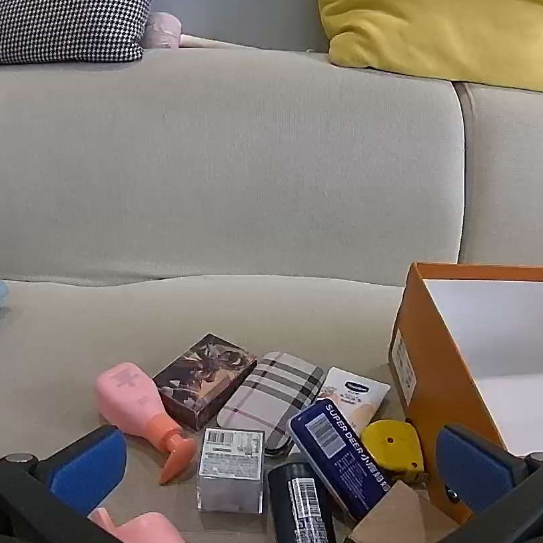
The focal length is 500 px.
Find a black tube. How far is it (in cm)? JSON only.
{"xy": [302, 516], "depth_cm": 27.6}
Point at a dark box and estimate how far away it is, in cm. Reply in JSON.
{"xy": [206, 376], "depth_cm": 40.8}
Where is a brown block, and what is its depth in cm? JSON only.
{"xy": [402, 523], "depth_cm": 26.3}
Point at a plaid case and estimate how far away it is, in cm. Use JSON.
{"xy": [272, 400], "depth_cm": 39.1}
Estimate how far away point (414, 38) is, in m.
0.609
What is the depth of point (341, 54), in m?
0.619
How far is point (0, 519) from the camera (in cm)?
7.9
